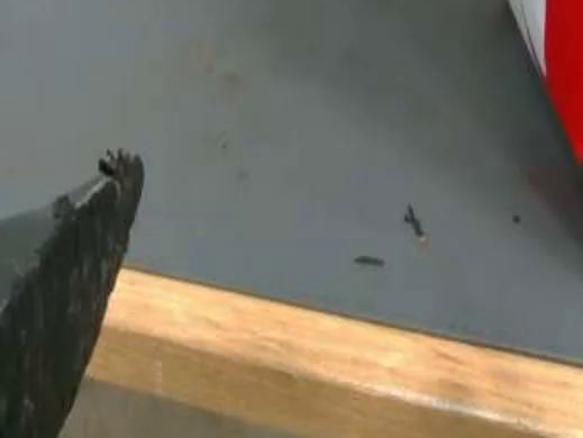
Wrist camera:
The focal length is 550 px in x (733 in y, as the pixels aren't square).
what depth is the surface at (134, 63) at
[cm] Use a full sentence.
Along the camera's viewing axis, the surface at (134, 63) is 33 centimetres out.
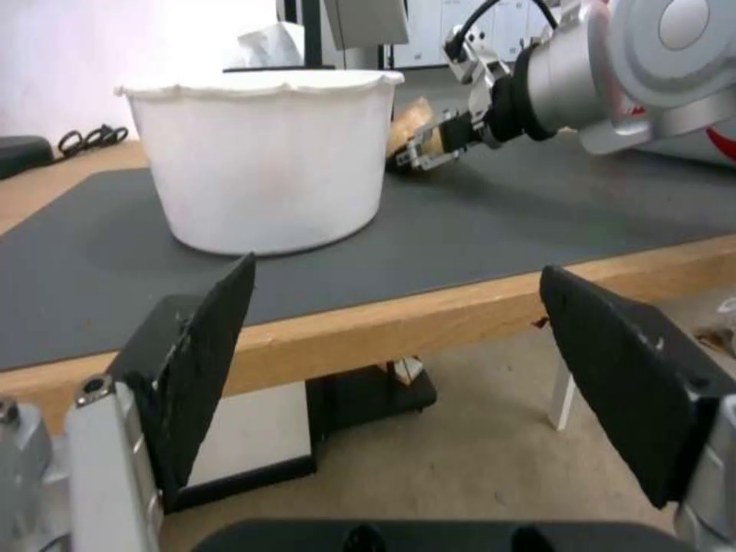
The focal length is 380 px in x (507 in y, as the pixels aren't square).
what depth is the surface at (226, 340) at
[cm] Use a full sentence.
Along the camera's viewing axis, the surface at (226, 340) is 11 centimetres out.
